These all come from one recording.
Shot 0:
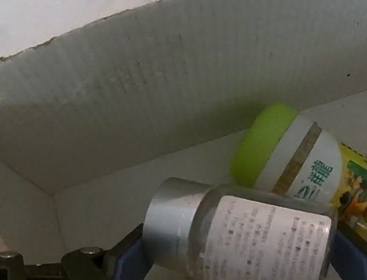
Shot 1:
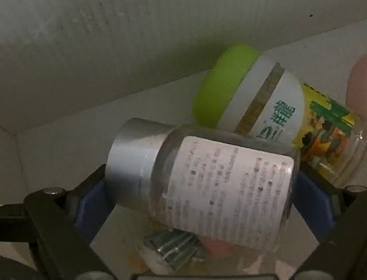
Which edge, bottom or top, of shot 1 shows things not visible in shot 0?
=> bottom
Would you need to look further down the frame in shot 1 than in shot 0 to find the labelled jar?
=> no
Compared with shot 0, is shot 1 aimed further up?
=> no
